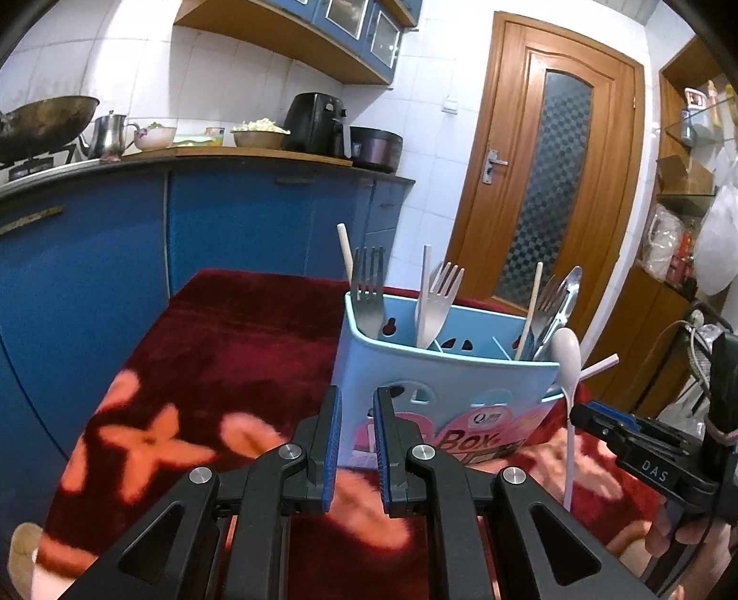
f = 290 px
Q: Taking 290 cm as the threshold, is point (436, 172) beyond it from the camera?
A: No.
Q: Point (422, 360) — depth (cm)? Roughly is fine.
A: 15 cm.
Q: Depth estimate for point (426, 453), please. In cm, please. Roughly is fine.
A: 8 cm.
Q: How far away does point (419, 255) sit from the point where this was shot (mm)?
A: 1548 mm.
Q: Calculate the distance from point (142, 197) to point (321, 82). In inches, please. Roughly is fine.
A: 51 in.
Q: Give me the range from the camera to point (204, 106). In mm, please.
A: 780 mm.
